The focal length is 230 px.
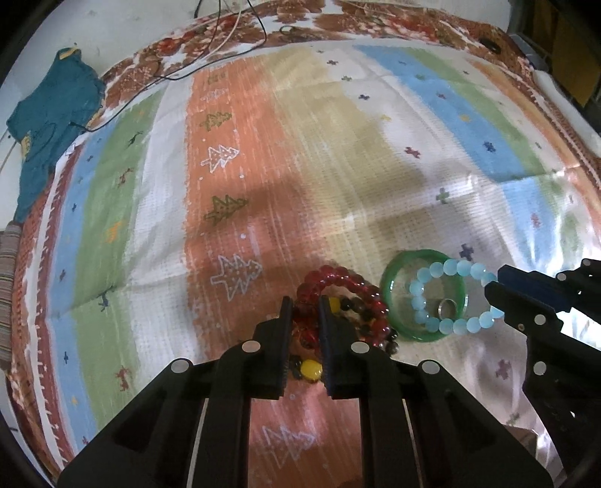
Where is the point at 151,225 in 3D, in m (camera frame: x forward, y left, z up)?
(0.194, 0.153, 0.022)

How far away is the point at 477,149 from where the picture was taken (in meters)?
0.21

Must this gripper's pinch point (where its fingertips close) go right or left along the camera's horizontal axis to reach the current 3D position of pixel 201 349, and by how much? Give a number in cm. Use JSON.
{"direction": "left", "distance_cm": 7.7}

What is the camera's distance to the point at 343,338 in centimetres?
8.2

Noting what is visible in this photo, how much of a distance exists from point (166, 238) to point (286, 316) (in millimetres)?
154

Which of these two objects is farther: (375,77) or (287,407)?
(375,77)

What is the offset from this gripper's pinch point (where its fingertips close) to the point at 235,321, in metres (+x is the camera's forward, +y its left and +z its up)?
(0.029, 0.051, -0.020)

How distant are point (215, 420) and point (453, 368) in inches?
6.90

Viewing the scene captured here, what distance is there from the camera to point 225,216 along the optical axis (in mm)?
191

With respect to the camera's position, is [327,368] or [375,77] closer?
[327,368]

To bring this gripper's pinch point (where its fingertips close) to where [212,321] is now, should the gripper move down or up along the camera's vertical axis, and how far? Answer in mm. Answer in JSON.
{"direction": "down", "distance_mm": 21}

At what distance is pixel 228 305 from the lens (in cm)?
16.4

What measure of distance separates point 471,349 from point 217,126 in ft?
1.15

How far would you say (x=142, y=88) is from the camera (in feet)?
1.08

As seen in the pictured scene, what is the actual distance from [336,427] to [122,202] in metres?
0.31

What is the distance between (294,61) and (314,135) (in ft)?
0.69

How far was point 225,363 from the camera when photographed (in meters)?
0.07

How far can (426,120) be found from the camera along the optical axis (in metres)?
0.23

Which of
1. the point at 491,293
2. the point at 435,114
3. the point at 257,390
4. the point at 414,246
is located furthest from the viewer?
the point at 435,114

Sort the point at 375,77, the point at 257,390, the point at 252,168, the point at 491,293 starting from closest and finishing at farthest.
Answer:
the point at 257,390, the point at 491,293, the point at 252,168, the point at 375,77

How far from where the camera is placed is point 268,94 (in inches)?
10.13

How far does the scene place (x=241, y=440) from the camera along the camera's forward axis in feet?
0.13

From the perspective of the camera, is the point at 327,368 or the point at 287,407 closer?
the point at 327,368

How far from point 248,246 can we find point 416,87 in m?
0.34

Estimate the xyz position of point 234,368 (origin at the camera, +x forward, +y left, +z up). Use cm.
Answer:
(6.4, 2.2, -3.8)

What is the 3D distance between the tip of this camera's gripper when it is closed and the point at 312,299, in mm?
8

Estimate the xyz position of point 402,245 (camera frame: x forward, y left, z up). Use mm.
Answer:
(174, -79, 2)
